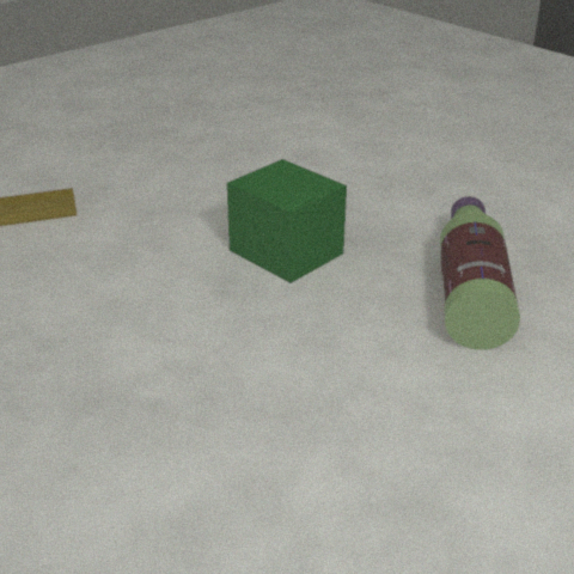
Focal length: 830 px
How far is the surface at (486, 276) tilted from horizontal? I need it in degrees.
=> 1
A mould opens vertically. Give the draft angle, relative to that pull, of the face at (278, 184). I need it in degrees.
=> 90
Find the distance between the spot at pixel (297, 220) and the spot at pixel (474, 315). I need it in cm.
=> 16
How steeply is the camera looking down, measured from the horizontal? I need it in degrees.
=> 33
